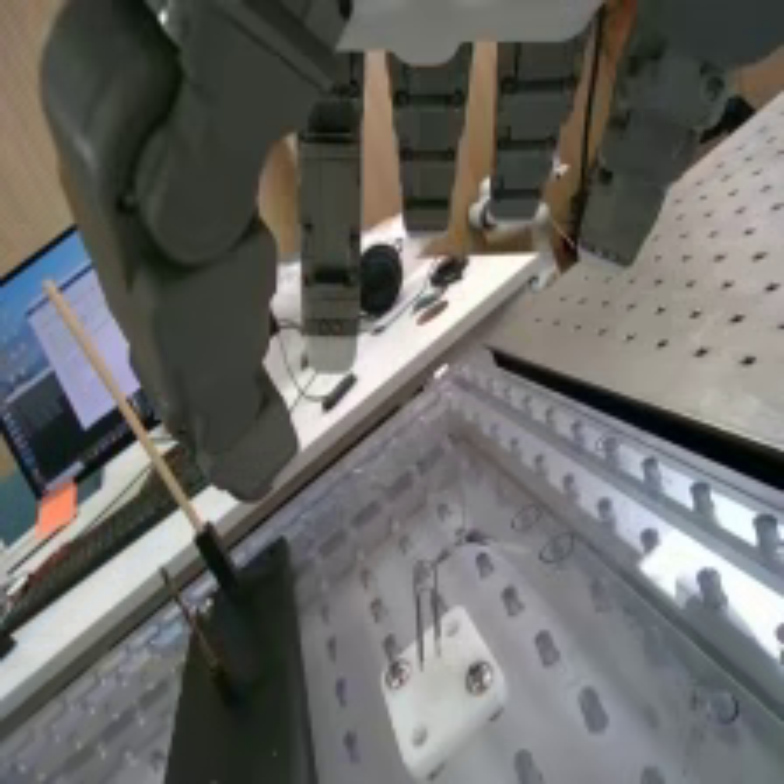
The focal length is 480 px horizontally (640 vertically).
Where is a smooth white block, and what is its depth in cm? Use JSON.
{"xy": [439, 705], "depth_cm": 16.8}
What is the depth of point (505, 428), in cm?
29.3
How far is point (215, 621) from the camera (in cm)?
29.5
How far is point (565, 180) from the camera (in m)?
3.039
